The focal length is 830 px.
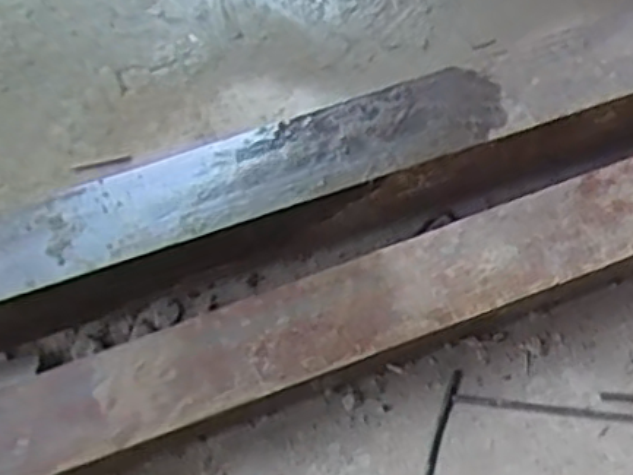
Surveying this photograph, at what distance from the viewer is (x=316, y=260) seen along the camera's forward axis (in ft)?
3.432

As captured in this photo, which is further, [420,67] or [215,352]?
[420,67]

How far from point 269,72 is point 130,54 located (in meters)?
0.203

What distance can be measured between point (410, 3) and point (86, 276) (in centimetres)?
60.2

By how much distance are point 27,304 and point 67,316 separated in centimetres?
5.7

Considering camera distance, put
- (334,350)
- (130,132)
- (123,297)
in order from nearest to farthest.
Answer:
(334,350), (123,297), (130,132)

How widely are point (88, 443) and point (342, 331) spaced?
293 millimetres

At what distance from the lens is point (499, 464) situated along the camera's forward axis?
92.3 cm

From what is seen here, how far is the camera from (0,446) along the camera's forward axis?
2.993 feet

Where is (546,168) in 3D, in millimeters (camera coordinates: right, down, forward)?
(287, -86, 1019)

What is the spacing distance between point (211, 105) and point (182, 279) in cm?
29.0

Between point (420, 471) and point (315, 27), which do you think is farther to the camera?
point (315, 27)

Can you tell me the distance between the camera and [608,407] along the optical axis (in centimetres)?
92.7

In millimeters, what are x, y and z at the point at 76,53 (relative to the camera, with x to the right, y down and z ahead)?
(-330, -256, 1243)

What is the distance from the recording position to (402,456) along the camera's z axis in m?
0.936

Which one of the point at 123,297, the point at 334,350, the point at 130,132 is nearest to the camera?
the point at 334,350

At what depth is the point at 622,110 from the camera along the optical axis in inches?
38.22

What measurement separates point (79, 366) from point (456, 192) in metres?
0.478

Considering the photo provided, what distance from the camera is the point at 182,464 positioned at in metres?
0.967

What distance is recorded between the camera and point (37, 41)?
1249 mm

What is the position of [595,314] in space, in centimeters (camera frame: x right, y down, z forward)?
(33.6, 9.3, 96.7)

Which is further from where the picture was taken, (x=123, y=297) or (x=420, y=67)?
(x=420, y=67)

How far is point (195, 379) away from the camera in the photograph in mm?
921
